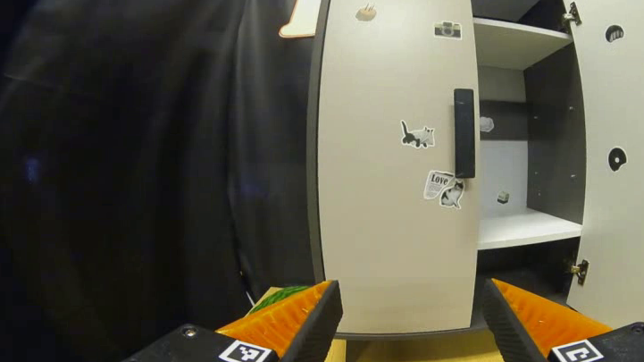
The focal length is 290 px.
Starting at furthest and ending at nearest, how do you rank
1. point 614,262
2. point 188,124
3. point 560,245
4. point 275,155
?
point 275,155
point 188,124
point 560,245
point 614,262

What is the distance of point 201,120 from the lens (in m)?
0.77

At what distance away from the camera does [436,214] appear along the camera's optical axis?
0.41m

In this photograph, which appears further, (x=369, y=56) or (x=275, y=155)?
(x=275, y=155)

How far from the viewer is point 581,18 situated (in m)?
0.27

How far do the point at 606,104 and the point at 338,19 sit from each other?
18.96 inches

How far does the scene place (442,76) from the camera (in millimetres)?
376

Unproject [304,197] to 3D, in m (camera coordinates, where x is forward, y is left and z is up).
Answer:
(0.893, 0.057, -0.057)

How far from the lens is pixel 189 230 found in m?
0.73

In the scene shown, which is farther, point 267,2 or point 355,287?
point 267,2

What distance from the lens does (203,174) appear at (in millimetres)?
797

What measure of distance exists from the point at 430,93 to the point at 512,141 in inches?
16.29

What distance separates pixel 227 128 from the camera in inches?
35.59

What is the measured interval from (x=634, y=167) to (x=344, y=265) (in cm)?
49.6

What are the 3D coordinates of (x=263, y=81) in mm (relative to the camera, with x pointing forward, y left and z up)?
(867, 205, 350)

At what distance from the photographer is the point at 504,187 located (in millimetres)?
649

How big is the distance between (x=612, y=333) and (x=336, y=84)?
43.9 cm

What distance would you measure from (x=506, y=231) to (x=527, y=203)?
0.899 feet

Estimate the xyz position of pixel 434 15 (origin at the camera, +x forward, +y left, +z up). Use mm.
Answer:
(367, -163, 309)

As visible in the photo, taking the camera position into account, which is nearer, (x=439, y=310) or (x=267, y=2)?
(x=439, y=310)

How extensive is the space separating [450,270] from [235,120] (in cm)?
79.6

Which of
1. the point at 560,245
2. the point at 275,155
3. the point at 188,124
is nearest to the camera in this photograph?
the point at 560,245

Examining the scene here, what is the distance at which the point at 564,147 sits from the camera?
430 mm
